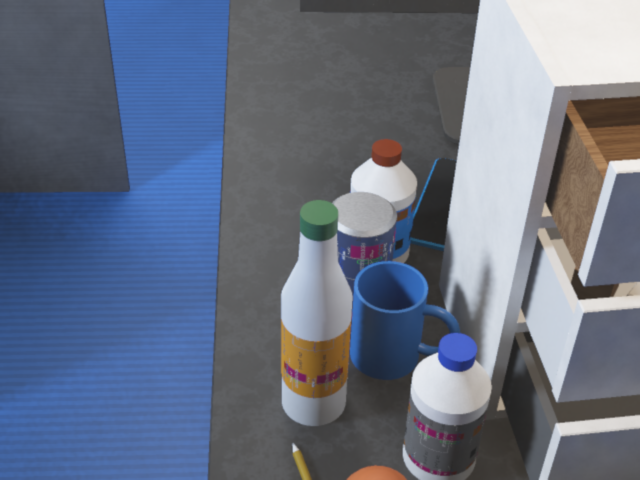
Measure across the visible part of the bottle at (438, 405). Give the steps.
Actual size ≈ 6.3 cm
Endpoints: (409, 402), (485, 412)
Size in the image = sqrt((485 - 409)^2 + (412 - 402)^2) = 77 px
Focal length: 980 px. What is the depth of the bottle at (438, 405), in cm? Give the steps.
Depth = focal length * actual size / size in the image = 980 * 6.3 / 77 = 80.2 cm
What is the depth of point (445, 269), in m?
1.001
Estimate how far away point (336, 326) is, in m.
0.813
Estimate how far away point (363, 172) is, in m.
0.997
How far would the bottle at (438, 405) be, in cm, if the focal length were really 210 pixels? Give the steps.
Depth = focal length * actual size / size in the image = 210 * 6.3 / 77 = 17.2 cm
